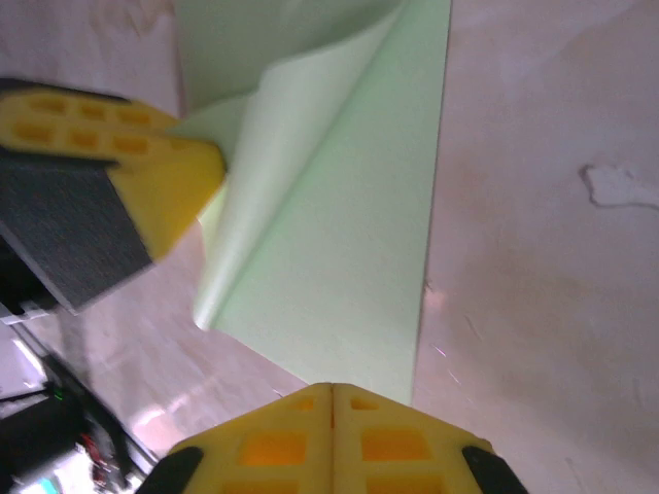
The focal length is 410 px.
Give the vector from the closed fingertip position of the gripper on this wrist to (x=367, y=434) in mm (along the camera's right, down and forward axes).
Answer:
(6, -3, -23)

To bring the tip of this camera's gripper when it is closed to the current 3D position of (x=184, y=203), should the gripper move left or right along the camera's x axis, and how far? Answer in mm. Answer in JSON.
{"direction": "left", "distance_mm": 46}

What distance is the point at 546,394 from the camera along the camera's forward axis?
0.089 meters

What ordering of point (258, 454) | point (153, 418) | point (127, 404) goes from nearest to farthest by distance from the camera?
point (258, 454) → point (153, 418) → point (127, 404)

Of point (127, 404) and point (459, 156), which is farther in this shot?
point (127, 404)

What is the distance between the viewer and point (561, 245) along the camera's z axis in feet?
0.258

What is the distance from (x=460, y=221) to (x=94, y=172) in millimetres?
92

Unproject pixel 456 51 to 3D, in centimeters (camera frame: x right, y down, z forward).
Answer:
(2.6, -4.1, 8.2)

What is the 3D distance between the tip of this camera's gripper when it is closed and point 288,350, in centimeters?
5.7

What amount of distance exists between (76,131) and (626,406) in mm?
151

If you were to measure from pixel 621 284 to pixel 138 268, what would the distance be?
4.95 inches

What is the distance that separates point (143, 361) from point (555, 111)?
0.262m

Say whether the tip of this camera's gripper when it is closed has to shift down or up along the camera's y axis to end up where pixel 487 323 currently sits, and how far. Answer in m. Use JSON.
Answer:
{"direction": "up", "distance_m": 0.019}

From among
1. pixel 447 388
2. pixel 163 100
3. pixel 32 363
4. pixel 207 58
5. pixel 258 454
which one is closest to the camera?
pixel 258 454

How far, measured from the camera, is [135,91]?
0.171m

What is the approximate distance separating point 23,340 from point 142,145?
612 mm

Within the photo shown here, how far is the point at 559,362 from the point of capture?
0.279 feet

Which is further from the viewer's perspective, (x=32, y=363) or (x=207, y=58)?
(x=32, y=363)

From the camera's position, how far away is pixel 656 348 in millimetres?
73

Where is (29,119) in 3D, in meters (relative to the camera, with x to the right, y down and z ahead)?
(-0.084, -0.037, 0.112)

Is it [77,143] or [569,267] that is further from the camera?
[77,143]

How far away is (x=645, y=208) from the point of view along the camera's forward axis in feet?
0.225

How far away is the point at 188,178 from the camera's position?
0.125 meters

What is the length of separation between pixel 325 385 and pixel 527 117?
6.8 cm

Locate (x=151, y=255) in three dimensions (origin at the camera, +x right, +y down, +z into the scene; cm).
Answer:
(-5.5, 0.1, 12.6)

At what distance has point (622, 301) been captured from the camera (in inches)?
2.93

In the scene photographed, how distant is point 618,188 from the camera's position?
0.231 feet
